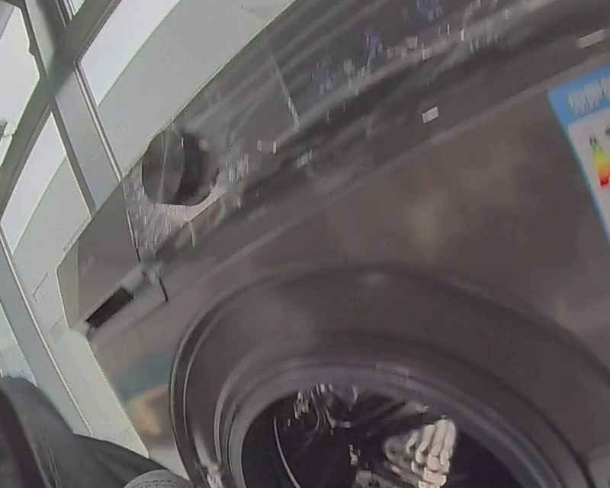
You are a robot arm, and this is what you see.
i need the depth for the surface at x=400, y=182
Tell me briefly. Answer: Approximately 20.9 cm.
depth check: the surface at x=264, y=407 vs the surface at x=598, y=180, which is farther
Tell me briefly. Answer: Farther: the surface at x=264, y=407
Depth estimate for the surface at x=302, y=59, please. Tell me briefly. Answer: 22.6 cm.
Range to the surface at x=491, y=108? Tell me briefly. Answer: Roughly 17.8 cm.
